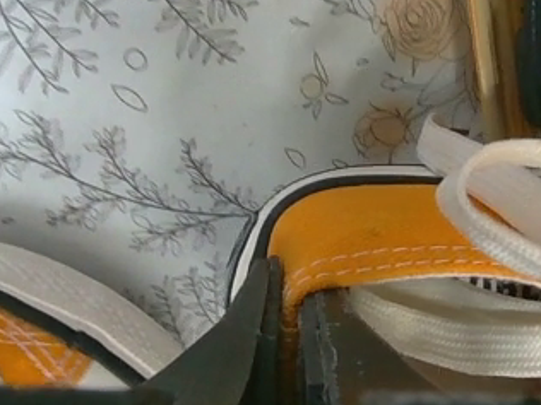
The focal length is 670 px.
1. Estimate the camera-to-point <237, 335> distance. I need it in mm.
96
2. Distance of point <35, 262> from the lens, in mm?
188
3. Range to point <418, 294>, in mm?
137
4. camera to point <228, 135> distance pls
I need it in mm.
209
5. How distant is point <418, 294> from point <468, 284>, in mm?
10
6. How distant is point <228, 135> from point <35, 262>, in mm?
68
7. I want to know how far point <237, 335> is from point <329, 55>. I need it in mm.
135
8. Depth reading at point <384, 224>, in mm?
135
